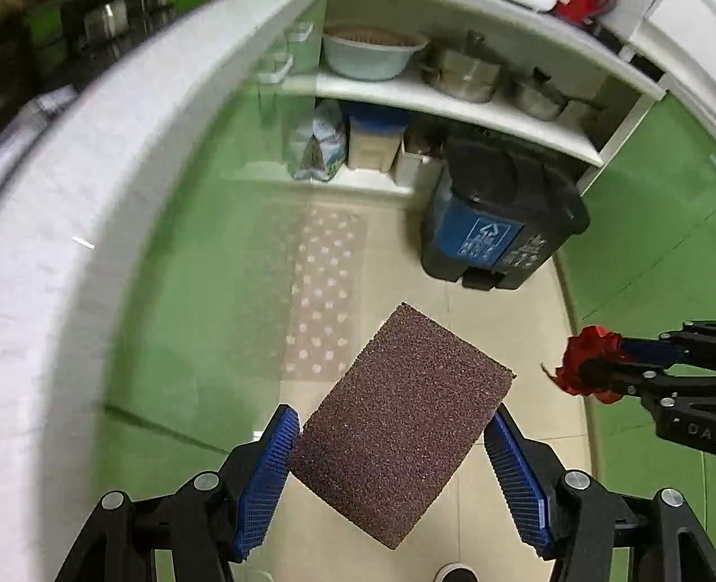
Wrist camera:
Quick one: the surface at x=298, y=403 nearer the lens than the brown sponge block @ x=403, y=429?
No.
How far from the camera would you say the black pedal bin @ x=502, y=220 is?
77.4 cm.
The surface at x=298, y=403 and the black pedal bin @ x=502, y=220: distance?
66.7 cm.
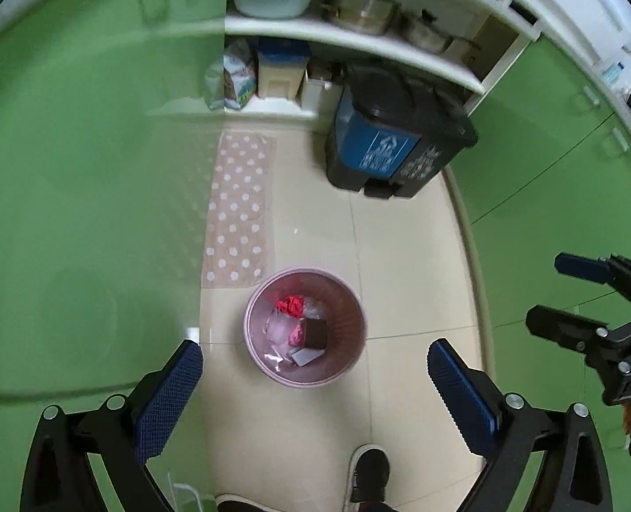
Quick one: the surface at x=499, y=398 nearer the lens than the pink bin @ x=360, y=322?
Yes.
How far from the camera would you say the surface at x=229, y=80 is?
73.2 cm.
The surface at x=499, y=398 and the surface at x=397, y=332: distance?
76.3 cm.
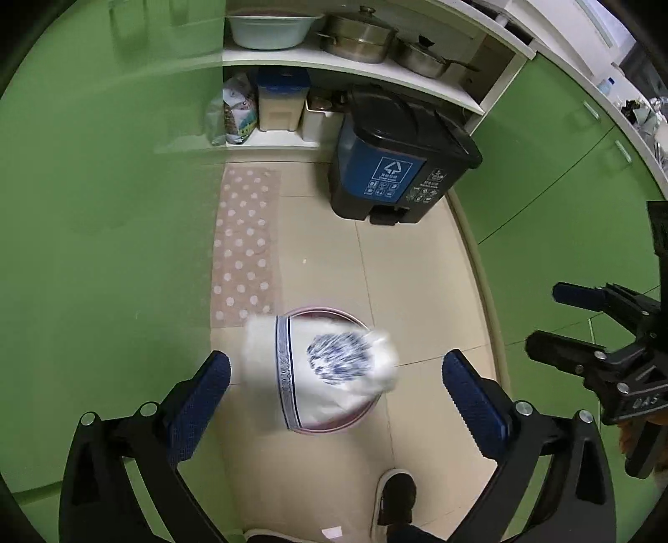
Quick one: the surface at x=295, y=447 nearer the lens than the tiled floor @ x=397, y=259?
Yes.
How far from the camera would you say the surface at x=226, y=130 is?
70.4 cm.
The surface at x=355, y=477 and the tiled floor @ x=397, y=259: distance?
69.3 cm.
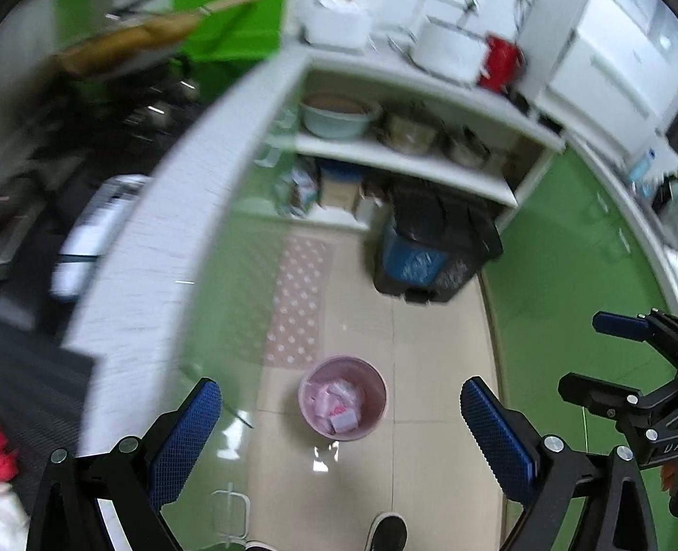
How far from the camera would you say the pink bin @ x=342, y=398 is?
79.2 cm.
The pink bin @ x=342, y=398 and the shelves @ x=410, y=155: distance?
89.2 cm.
